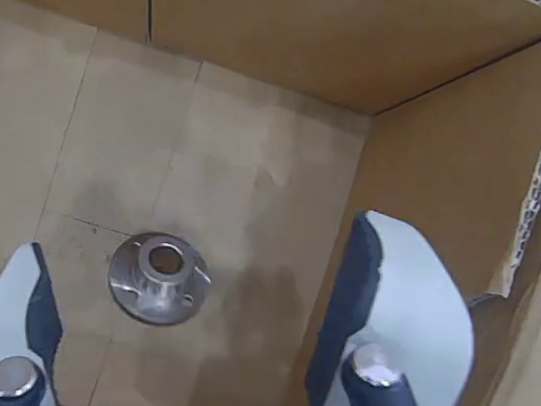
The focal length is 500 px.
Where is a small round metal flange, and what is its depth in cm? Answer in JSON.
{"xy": [159, 278], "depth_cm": 30.2}
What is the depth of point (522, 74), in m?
0.169
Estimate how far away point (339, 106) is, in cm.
30.0
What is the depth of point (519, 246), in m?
0.155
